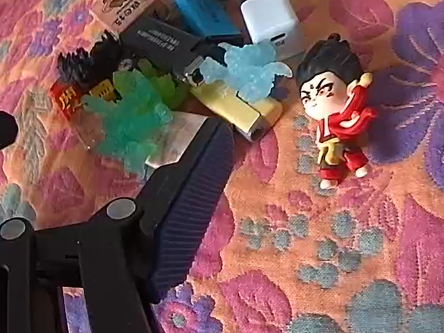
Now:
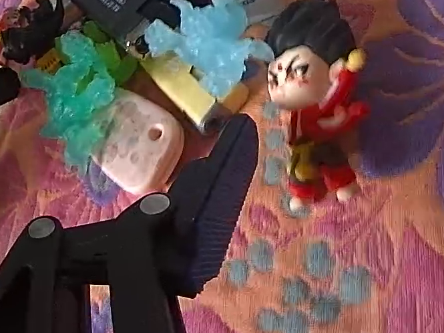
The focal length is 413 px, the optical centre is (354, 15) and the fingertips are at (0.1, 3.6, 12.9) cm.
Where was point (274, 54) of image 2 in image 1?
[302, 78]
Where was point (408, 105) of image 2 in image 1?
[403, 114]
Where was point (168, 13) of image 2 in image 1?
[215, 51]
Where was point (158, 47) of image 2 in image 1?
[210, 77]
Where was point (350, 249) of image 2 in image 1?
[366, 215]
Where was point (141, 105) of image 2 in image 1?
[194, 122]
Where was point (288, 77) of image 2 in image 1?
[318, 92]
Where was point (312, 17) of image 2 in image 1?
[332, 52]
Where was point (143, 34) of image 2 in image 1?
[198, 67]
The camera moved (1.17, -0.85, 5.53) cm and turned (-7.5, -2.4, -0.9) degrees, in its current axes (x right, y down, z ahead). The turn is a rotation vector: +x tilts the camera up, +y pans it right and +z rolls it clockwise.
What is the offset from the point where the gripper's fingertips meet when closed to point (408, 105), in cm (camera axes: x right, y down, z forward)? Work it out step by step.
In image 1: (403, 114)
Lens distortion: small
With the camera's turn undone = (403, 114) rotated by (7.5, 2.4, 0.9) degrees = (418, 60)
Disparity in y = 60 - 105 = -45 px
Pixels from centre = 60 - 15 = 45 px
Depth = (focal length * move down - pixels from centre * move ahead) / disparity = (413 * (-0.85) - 45 * 5.53) / (-45) = (-351.05 - 248.85) / (-45) = -599.9 / (-45) = 13.3 cm
Right of the camera = (x - centre x) * depth / focal length = (408 - 354) * 13.3 / 413 = 1.7 cm
Down from the camera = (y - centre y) * depth / focal length = (105 - 15) * 13.3 / 413 = 2.9 cm
From the fingertips = (right, down, depth) - fingertips = (1.7, 2.9, 13.3) - (0.1, 3.6, 12.9) = (1.6, -0.7, 0.4) cm
Between the fingers? maybe
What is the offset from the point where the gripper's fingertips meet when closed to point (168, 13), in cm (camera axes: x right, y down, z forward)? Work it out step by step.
In image 1: (215, 51)
Lens distortion: too large to triangulate
Depth by eye ~ 14.6 cm
Right of the camera ~ -7.1 cm
Down from the camera ~ -0.1 cm
From the fingertips = (right, down, depth) - fingertips = (-7.1, -0.1, 14.6) - (0.1, 3.6, 12.9) = (-7.2, -3.7, 1.7) cm
Between the fingers? no
